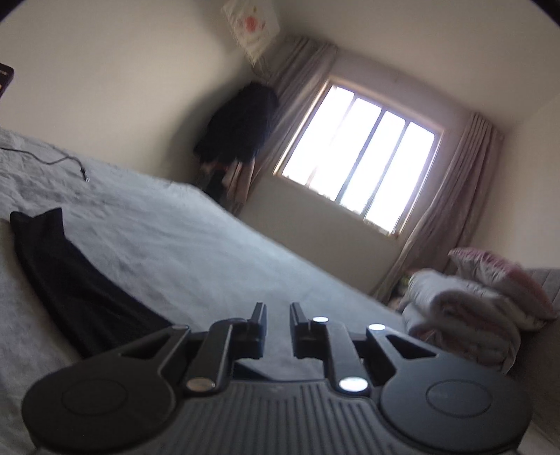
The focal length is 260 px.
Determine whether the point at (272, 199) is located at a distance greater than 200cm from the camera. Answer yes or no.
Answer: Yes.
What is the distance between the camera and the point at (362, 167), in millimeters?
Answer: I'd estimate 2429mm.
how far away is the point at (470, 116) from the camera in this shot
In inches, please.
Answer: Maybe 75in.
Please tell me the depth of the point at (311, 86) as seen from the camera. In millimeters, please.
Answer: I'd say 2330mm.
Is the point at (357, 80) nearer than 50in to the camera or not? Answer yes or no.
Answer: No.
